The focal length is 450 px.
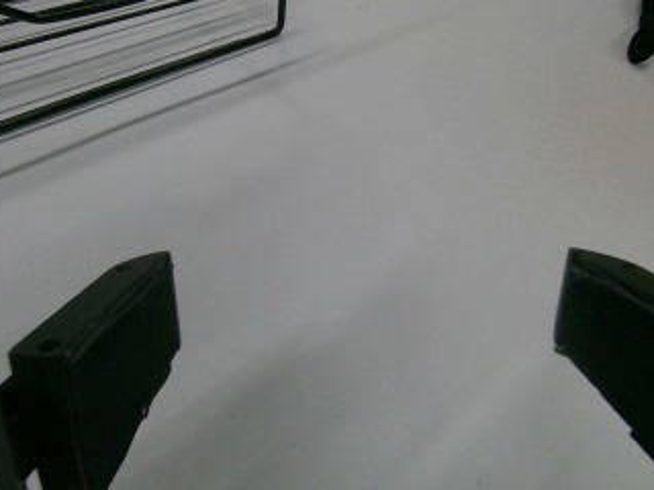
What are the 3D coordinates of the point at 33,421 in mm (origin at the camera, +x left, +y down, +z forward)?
(41, 25, 61)

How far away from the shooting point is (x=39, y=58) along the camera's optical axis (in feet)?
0.722

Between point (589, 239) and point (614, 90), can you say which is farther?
point (614, 90)

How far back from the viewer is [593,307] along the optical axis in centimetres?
8.2

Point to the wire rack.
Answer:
(41, 62)

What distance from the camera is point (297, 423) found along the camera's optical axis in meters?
0.129

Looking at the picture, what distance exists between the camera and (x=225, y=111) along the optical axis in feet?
0.687

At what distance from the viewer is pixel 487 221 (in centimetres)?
18.4

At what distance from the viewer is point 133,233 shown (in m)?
0.163

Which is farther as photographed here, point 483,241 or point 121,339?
point 483,241

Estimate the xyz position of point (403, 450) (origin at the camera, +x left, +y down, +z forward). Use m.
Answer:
(-0.022, 0.059, 0.128)

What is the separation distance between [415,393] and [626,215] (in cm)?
13.1

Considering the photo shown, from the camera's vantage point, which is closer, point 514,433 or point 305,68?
point 514,433

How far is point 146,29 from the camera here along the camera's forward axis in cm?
24.4

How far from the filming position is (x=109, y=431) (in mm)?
69

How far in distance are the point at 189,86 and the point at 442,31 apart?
0.160 metres

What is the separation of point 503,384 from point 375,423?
0.045 meters

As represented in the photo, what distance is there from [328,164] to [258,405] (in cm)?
10.7
